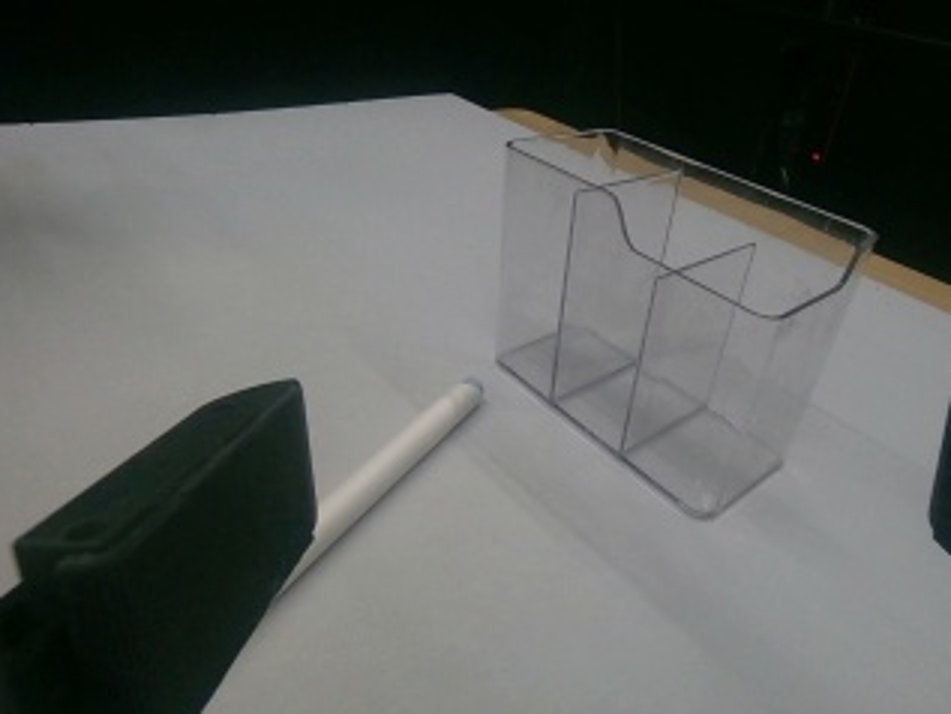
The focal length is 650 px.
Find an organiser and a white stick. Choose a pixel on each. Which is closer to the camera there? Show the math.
Organiser: pixel (676, 277), depth ≈ 20.4 cm
White stick: pixel (391, 463), depth ≈ 22.9 cm
Comparison: 20.4 < 22.9
Closer to the camera: organiser
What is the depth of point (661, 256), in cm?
28.2
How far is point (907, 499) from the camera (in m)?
0.259
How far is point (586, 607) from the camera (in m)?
0.201
